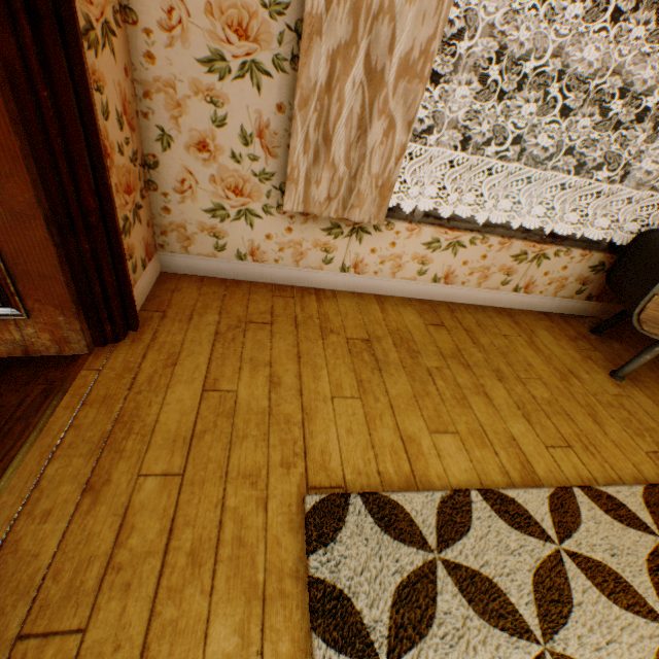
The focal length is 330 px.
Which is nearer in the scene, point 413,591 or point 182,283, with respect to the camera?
point 413,591

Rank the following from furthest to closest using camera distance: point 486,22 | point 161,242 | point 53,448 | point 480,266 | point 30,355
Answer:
point 480,266 → point 161,242 → point 486,22 → point 30,355 → point 53,448

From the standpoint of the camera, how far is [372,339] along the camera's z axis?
2.33 meters

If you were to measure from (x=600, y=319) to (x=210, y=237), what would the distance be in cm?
374

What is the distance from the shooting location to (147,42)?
1.69 m

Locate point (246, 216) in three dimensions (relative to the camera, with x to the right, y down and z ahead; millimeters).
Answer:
(-581, -790, 2309)

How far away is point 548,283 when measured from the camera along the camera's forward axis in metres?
3.01

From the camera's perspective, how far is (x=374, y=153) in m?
2.04

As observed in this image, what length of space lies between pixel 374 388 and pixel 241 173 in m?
1.61

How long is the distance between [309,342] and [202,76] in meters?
1.62

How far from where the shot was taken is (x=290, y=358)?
2021 millimetres

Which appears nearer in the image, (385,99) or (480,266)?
(385,99)

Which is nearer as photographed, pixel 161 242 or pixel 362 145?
pixel 362 145

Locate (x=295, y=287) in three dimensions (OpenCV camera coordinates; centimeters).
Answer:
(-28, -34, 267)

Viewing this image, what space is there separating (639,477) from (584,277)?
1.86m

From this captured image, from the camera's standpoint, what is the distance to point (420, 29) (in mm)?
1703

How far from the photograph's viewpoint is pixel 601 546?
56.6 inches

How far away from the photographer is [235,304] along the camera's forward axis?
2.34 m

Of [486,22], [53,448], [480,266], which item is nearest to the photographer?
[53,448]

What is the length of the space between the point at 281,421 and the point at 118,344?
1031mm

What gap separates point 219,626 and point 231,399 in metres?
0.90

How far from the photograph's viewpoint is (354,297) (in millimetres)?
2734

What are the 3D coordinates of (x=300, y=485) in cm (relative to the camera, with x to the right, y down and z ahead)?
(-13, 67, 142)
